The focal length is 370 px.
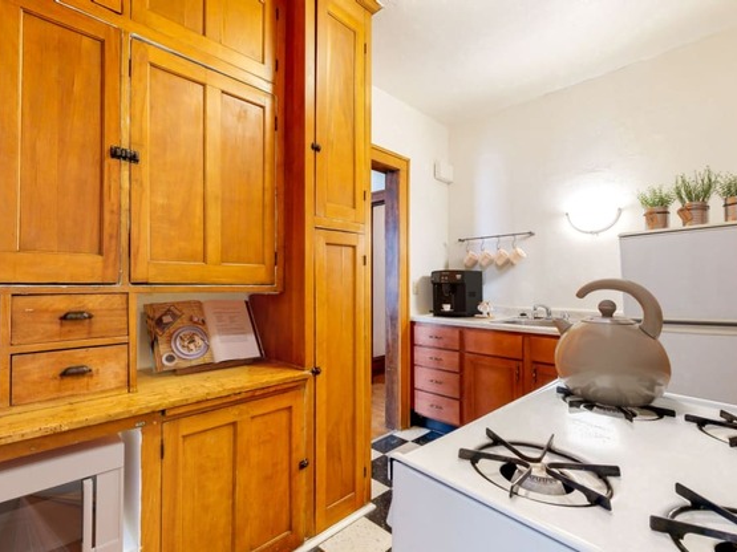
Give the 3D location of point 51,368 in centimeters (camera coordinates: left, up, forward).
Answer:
(98, -29, 107)

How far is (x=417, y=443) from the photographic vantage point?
275 centimetres

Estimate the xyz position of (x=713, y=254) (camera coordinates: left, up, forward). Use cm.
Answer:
(-156, 10, 177)

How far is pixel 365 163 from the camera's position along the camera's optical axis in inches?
77.7

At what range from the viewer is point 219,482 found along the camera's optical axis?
132cm

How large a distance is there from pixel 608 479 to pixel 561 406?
1.27 feet

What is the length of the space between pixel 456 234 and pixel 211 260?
252 centimetres

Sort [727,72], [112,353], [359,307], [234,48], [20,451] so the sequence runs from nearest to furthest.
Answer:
[20,451] → [112,353] → [234,48] → [359,307] → [727,72]

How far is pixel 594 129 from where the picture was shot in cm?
279

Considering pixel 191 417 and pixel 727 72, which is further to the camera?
pixel 727 72

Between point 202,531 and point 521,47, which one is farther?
point 521,47

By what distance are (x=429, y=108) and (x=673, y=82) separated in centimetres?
161

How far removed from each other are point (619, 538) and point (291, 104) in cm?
179

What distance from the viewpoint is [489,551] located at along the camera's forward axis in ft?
1.87

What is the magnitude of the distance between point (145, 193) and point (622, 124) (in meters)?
3.02

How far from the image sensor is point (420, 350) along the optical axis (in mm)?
3014

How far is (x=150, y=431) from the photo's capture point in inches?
45.0

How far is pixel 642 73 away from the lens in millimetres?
2597

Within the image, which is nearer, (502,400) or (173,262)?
(173,262)

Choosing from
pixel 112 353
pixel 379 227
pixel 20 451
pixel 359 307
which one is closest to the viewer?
pixel 20 451

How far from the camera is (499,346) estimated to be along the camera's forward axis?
2.58 meters

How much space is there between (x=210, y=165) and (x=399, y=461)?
129 cm

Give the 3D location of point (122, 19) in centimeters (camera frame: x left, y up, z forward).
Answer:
(85, 89, 122)
